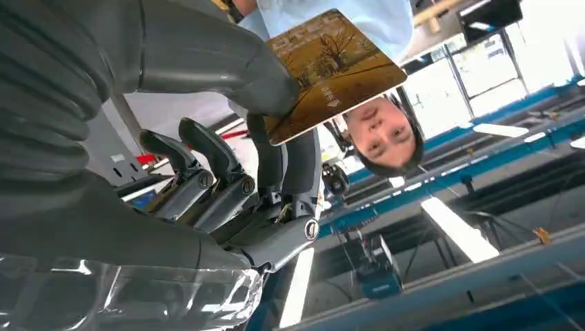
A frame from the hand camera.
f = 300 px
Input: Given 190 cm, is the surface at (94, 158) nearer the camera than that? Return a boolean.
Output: True
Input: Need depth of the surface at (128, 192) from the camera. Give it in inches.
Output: Roughly 48.7 in.
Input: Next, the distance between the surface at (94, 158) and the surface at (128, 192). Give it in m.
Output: The distance is about 0.197 m.
